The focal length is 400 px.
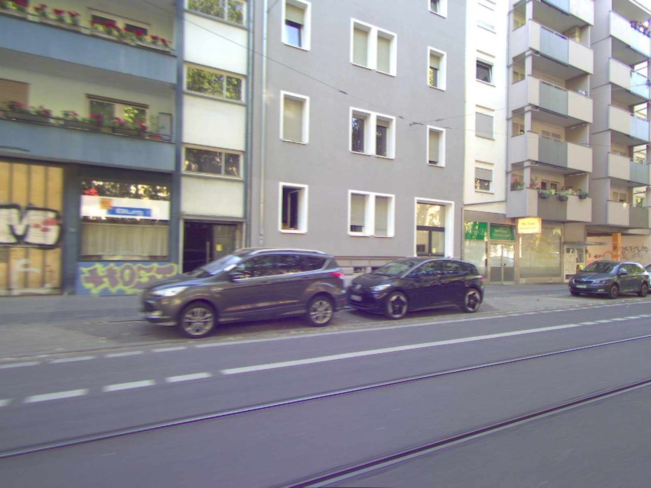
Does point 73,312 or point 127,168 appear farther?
point 127,168

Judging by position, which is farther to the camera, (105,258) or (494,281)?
(494,281)

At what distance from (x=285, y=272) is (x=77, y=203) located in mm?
7699

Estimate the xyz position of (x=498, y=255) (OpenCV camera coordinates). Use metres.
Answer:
(9.38, 0.62, 21.10)

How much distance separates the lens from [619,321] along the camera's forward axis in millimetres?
8937

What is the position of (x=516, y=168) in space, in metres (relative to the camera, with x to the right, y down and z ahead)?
(10.71, -4.09, 21.88)

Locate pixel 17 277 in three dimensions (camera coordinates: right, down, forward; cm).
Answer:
(-870, 91, 1191)

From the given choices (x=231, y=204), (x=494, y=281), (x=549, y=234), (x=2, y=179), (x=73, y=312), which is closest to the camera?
(x=73, y=312)

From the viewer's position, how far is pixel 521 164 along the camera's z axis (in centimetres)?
2021

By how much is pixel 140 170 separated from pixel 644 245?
3376 cm

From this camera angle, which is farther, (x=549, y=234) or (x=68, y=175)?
(x=549, y=234)

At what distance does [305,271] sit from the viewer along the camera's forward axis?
903 centimetres

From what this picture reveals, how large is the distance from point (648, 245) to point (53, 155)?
36218 mm

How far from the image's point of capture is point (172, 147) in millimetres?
13661

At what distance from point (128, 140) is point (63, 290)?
4.69 m

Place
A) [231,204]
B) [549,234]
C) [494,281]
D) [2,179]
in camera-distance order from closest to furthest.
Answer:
[2,179]
[231,204]
[494,281]
[549,234]

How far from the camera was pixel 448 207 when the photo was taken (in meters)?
19.3

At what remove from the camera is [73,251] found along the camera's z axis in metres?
12.4

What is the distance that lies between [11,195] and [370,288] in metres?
10.4

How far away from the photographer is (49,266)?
12.3m

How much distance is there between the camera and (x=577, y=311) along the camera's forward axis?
1090cm

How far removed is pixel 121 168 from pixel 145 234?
7.06 ft

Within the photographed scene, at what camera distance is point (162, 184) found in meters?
14.4
